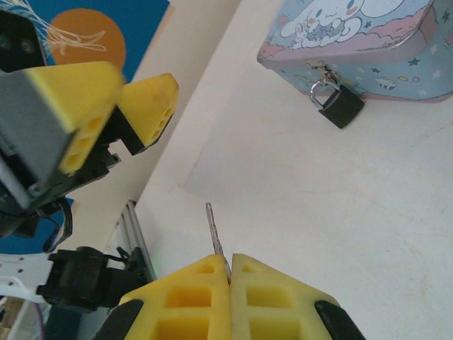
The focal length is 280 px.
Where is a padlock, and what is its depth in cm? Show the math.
Position in the image: (343, 105)
Endpoints: (323, 115), (345, 87)
Span in pixels = sqrt((345 - 323)^2 + (115 - 87)^2) = 36 px
True span: about 3.1 cm
Distance from the camera = focal length * true span / span in pixels = 280 * 3.1 / 36 = 24.1 cm
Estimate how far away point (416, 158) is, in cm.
20.8
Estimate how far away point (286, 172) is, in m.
0.32
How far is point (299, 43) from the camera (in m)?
0.26
